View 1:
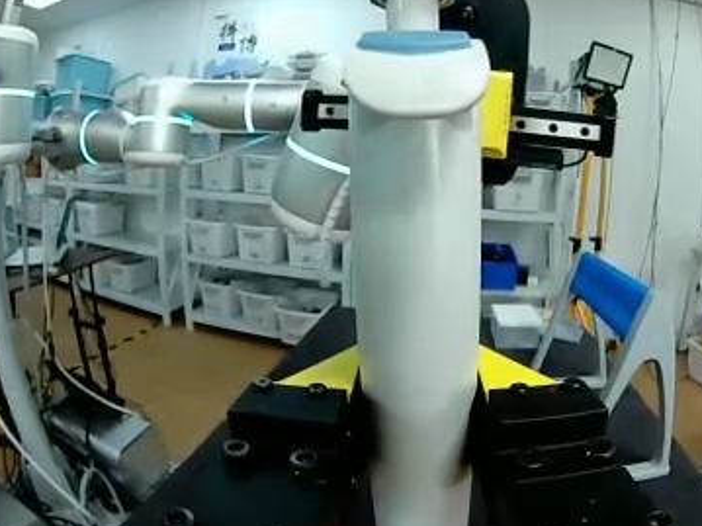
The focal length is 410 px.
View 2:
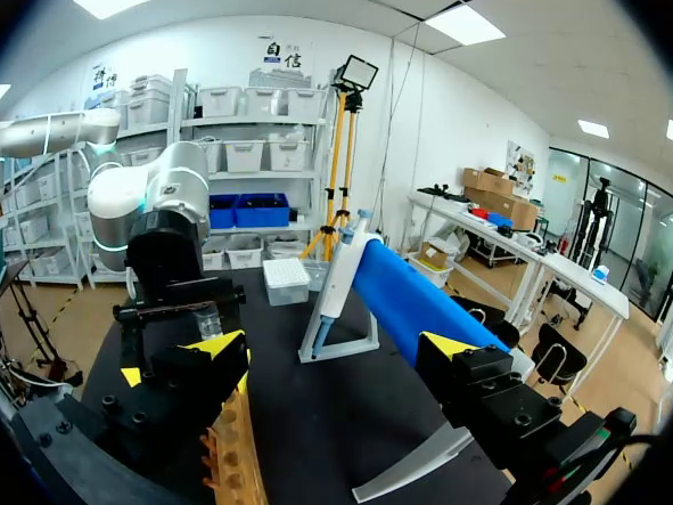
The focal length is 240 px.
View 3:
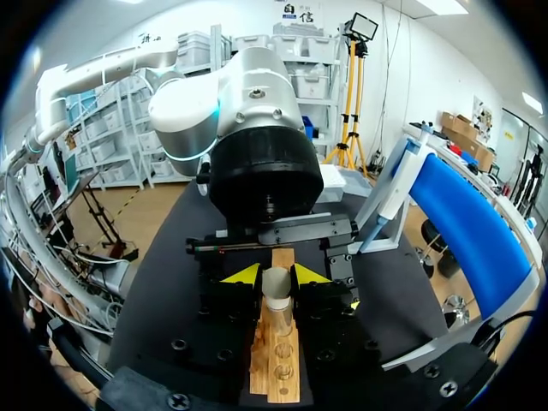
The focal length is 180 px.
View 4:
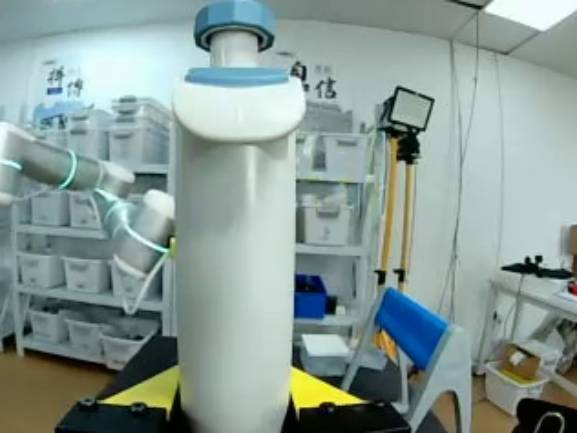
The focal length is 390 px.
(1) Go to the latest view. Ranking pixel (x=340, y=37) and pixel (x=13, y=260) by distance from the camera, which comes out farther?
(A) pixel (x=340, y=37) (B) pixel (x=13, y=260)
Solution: A
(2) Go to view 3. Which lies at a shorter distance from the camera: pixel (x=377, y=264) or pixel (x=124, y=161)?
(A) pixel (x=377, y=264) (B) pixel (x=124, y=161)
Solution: A
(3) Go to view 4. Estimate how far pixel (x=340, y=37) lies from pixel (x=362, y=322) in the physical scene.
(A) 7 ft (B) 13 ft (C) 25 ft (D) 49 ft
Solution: A
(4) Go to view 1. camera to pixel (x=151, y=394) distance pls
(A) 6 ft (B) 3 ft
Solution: A
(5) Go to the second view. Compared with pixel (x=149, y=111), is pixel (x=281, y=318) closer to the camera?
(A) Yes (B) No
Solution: A
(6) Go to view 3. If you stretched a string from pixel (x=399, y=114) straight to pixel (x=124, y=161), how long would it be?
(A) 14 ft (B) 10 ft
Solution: A
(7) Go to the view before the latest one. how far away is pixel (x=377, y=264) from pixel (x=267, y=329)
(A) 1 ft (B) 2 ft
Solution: A
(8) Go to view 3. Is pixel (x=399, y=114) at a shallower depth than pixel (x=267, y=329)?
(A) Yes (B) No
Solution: B
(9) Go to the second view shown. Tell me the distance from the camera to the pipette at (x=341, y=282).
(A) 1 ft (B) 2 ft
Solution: A
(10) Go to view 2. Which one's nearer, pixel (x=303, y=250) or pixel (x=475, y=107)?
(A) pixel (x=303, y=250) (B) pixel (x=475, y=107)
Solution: A
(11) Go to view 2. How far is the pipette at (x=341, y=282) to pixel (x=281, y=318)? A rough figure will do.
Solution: 1 ft
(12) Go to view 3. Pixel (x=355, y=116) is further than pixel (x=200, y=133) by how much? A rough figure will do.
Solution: 5 ft
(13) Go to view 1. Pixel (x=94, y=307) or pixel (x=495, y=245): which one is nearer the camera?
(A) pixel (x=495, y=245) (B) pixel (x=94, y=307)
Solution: B
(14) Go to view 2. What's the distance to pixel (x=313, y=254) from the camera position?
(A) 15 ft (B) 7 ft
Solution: B
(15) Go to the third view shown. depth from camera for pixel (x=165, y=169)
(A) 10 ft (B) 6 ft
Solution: B
